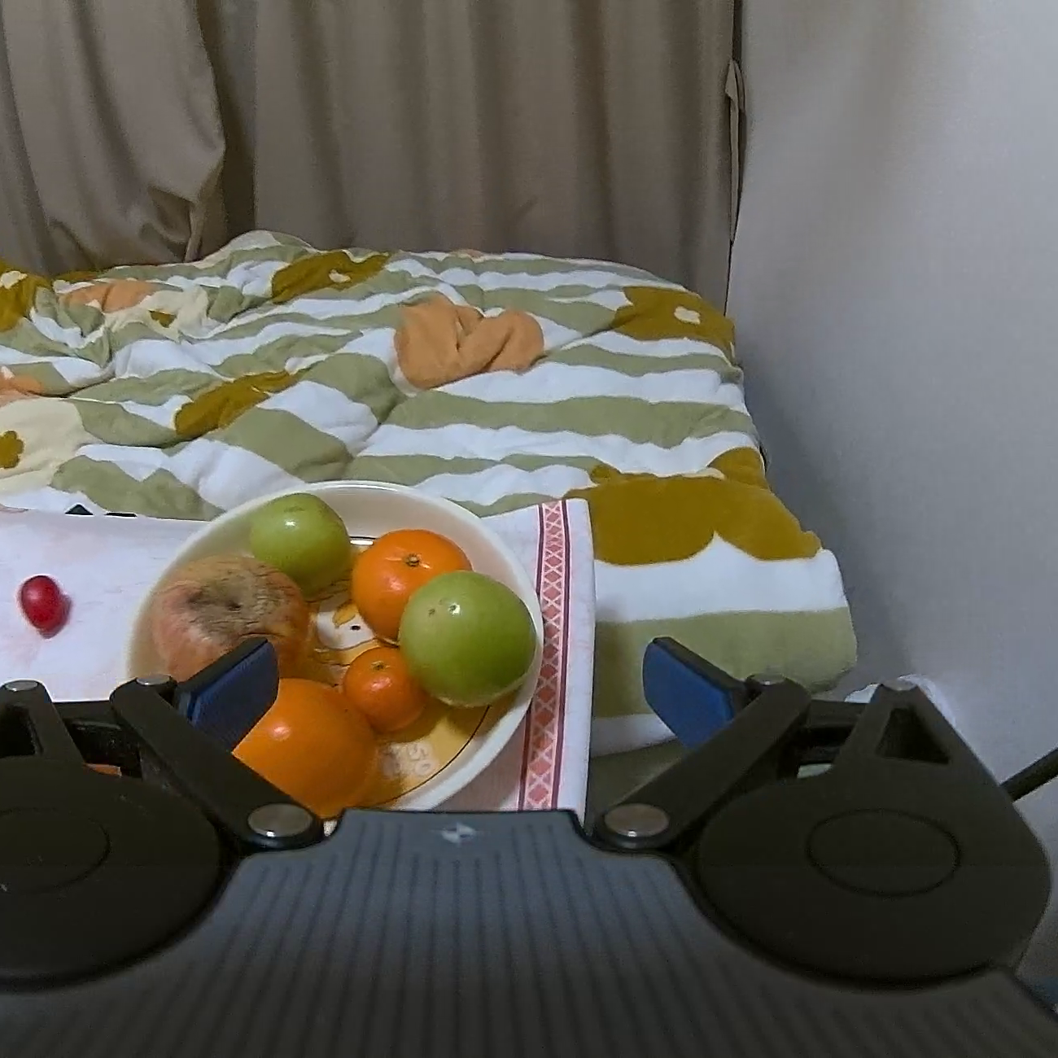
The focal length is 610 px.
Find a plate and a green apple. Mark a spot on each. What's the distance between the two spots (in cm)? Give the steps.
Plate: pixel (427, 762), depth ≈ 24.4 cm
Green apple: pixel (468, 637), depth ≈ 21.9 cm
Difference in the image plane ≈ 6.4 cm
Depth difference = 24.4 − 21.9 = 2.5 cm
Total distance = √(difference in the image plane² + depth difference²) = √(6.4² + 2.5²) = 6.9 cm
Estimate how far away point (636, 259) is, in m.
1.32
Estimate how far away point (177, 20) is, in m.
0.87
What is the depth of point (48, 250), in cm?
126.2
